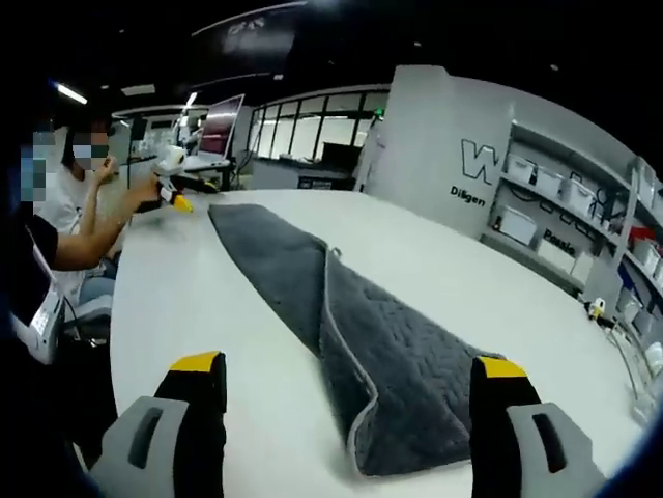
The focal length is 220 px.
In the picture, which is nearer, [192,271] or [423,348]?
[423,348]

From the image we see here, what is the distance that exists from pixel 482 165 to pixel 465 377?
2654 mm

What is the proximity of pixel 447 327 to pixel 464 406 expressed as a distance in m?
0.142

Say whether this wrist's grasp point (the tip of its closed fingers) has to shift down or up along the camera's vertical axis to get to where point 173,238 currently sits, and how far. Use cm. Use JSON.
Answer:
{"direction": "up", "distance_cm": 9.7}

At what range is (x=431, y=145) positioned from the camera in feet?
7.673

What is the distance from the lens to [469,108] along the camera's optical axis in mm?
1883

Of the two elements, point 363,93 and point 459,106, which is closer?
point 459,106

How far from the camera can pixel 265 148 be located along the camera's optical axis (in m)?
5.668

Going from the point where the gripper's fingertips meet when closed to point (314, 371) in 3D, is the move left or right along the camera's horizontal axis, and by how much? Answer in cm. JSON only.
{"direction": "left", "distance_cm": 4.0}

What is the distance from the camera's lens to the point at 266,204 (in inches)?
26.44

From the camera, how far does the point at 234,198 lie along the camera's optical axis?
681 millimetres

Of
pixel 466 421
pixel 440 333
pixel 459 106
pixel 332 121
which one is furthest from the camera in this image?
pixel 332 121

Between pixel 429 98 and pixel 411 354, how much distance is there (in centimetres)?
306.0

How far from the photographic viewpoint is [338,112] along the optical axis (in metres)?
3.829

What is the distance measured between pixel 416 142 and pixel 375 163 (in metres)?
0.638

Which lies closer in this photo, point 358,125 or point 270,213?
point 270,213

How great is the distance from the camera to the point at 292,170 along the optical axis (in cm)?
235.7

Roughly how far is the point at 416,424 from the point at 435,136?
291.2 centimetres

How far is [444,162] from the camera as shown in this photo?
2.312 meters

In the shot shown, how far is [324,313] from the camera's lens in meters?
0.254

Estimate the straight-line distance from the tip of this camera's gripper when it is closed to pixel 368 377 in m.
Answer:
0.075

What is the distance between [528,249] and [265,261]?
221.3cm

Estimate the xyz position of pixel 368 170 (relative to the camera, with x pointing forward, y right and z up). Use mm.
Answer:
(2661, 319, 1128)

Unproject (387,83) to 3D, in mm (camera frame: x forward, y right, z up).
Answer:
(2868, 773, 3041)

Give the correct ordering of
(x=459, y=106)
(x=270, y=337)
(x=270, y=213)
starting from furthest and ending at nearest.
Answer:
1. (x=459, y=106)
2. (x=270, y=213)
3. (x=270, y=337)

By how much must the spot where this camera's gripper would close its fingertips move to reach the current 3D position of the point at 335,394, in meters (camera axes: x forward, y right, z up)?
(0.046, -0.019, -0.070)

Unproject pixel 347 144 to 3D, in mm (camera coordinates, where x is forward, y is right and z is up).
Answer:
(3873, 79, 2209)
